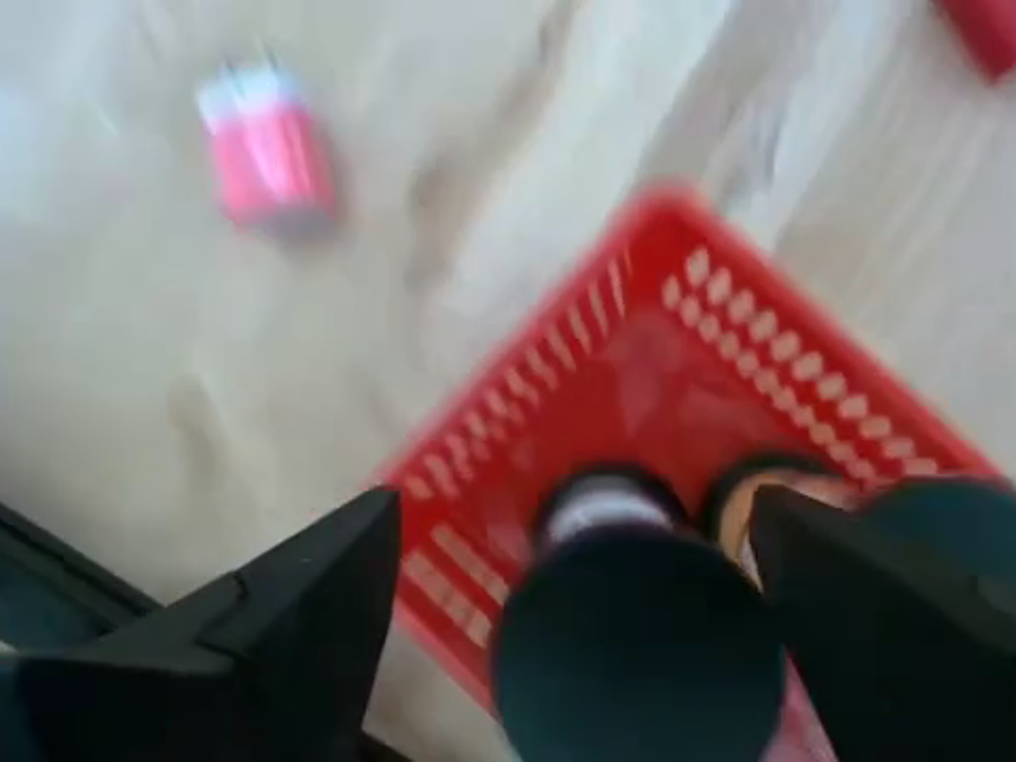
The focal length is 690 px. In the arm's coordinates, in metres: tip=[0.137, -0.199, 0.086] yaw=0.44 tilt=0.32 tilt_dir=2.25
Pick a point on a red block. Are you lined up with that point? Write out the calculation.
Red block: pixel (1008, 30)
Spot straight below the gripper: (569, 441)
Offset right in the picture ≈ 0.118 m
Offset up in the picture ≈ 0.111 m
Picture right, in the arm's axes = (cos(yaw), sin(yaw)) = (cos(0.44), sin(0.44)) = (0.905, 0.426)
Picture up, in the arm's axes = (-sin(yaw), cos(yaw)) = (-0.426, 0.905)
Move = offset right × picture right + offset up × picture up = 0.118 × (0.905, 0.426) + 0.111 × (-0.426, 0.905) = (0.060, 0.151) m
New position = tip + move = (0.137, -0.199) + (0.060, 0.151) = (0.197, -0.048) m
Length of the move = √(0.060² + 0.151²) = 0.162 m
Lined up (within 0.02 m)? 0.162 ≥ 0.02, so no
